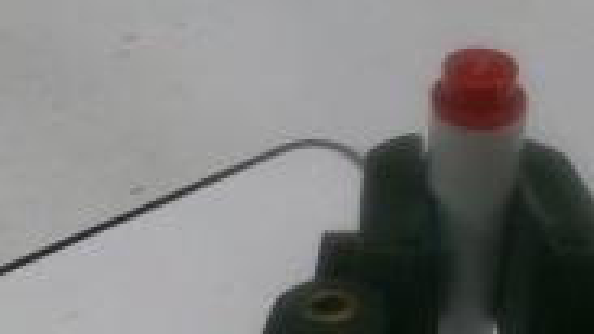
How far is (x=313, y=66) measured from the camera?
1.018 ft

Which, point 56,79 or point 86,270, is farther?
point 56,79

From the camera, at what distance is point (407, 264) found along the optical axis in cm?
7.5

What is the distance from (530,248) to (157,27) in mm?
287

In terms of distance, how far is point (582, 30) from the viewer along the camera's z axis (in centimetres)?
32.7

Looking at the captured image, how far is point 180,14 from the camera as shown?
0.349m

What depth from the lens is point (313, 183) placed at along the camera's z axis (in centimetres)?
24.4

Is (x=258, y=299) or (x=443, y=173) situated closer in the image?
(x=443, y=173)

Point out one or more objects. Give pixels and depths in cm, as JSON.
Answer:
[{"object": "red marker", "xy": [469, 241], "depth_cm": 8.7}]

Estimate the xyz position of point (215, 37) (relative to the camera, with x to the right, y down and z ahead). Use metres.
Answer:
(-0.035, -0.059, 0.330)

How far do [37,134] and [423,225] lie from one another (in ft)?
0.749

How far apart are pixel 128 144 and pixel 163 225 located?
5.2cm

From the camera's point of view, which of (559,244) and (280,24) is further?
(280,24)

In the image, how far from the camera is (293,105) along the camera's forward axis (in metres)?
0.287

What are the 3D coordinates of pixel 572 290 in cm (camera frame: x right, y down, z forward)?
(2.9, 1.3, 7.1)

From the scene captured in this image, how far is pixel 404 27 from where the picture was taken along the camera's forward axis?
334 millimetres

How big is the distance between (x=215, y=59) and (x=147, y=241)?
11.3 cm

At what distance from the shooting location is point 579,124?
0.270 metres
